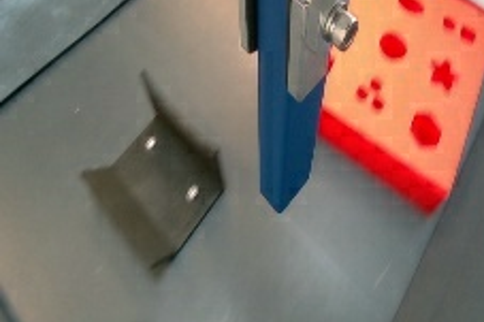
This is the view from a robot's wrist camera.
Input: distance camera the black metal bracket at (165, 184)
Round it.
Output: 0.39 m
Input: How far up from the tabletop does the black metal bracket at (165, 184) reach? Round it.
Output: 0.05 m
